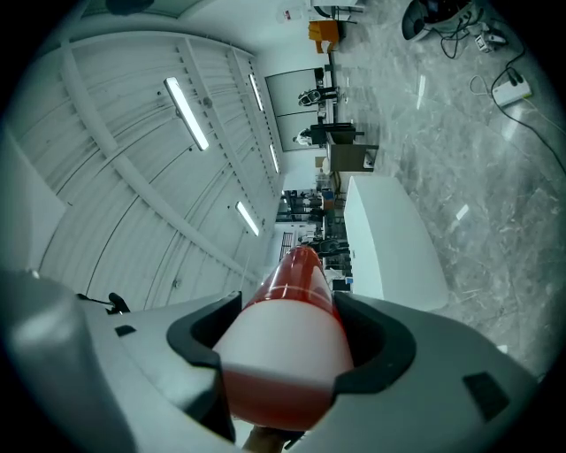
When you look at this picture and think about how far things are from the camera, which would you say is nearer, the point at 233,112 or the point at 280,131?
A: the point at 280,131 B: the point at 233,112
B: the point at 233,112
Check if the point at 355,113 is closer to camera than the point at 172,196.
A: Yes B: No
B: No
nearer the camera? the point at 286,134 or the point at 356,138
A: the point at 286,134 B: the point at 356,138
B: the point at 356,138
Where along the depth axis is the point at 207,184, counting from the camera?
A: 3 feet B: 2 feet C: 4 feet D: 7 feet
D: 7 feet
